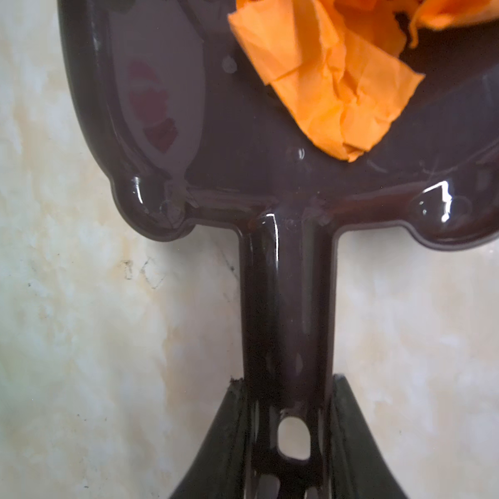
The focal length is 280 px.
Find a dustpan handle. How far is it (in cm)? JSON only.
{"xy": [286, 243], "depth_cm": 8.4}
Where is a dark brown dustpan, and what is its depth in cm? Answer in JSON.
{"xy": [203, 151], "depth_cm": 9.8}
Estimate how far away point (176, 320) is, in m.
0.145
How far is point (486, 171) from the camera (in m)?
0.078
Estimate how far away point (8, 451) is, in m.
0.208
